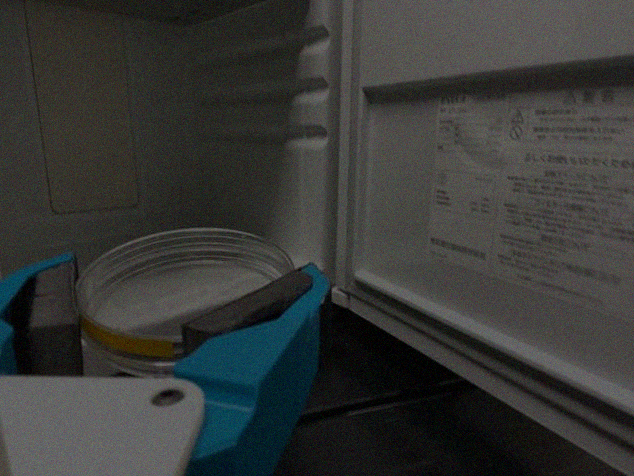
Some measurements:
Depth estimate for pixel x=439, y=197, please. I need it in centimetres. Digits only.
32.0
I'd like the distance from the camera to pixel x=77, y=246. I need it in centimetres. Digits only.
55.9
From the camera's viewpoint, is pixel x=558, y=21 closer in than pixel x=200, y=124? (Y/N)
Y
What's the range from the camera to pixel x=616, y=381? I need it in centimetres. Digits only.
22.6
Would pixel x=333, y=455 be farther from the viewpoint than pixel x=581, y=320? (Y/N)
Y
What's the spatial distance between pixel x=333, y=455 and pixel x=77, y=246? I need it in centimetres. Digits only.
42.2
